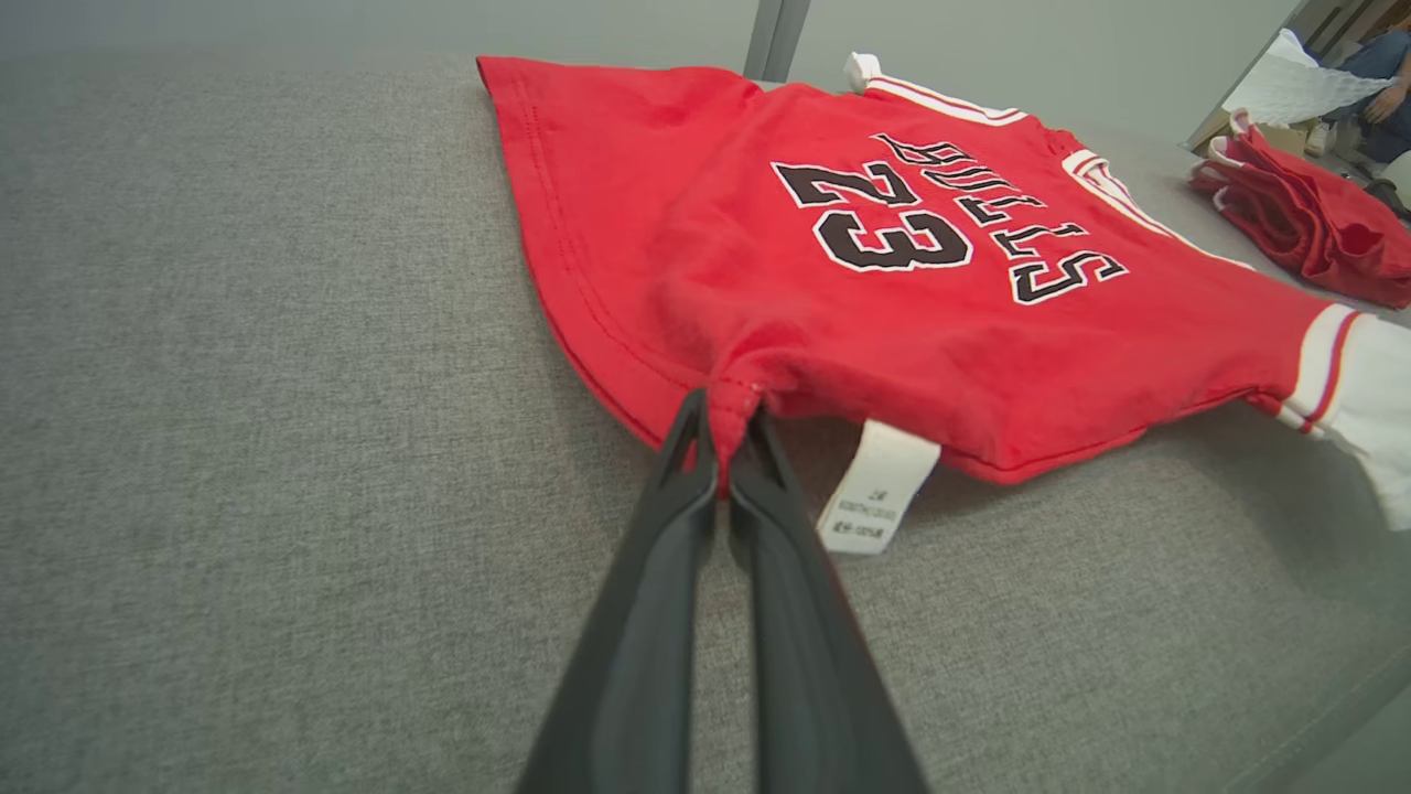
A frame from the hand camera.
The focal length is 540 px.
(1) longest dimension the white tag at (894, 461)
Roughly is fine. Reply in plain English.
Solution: At its longest, the white tag at (894, 461) measures roughly 4 centimeters.
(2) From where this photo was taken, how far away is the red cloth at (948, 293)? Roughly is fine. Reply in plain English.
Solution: The red cloth at (948, 293) appears at a camera distance of 23 centimeters.
